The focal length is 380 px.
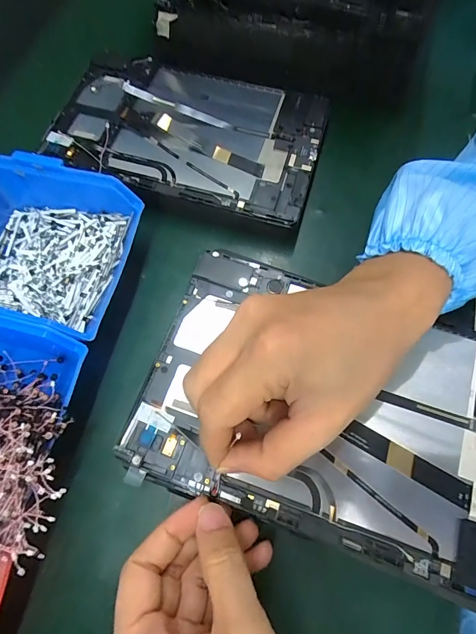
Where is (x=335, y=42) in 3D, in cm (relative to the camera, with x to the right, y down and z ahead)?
(8.6, -24.3, 33.3)

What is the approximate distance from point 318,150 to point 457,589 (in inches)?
12.78

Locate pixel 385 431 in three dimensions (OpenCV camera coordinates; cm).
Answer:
(8.9, 6.9, 22.8)

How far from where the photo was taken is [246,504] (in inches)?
8.24

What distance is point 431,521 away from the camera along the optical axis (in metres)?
0.209

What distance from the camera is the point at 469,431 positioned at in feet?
0.741

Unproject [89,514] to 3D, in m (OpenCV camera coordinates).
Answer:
(-0.103, 0.137, 0.260)

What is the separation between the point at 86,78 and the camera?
1.203 ft

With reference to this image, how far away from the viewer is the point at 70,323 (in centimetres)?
29.1

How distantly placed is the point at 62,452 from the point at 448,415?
263 millimetres

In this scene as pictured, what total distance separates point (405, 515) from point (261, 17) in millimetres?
398

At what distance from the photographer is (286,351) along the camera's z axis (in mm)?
157

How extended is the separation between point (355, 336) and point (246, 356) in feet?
0.172

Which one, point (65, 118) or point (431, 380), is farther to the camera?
point (65, 118)

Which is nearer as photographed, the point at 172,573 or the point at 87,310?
the point at 172,573

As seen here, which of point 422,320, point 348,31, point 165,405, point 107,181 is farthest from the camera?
point 348,31

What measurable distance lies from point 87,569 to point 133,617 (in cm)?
9.9

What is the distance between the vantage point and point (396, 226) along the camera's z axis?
0.234 metres

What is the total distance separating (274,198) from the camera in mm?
320

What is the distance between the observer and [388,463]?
22.1cm

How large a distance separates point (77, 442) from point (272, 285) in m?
0.184

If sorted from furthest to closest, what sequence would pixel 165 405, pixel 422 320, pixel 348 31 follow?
1. pixel 348 31
2. pixel 165 405
3. pixel 422 320

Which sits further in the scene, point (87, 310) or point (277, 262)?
point (277, 262)
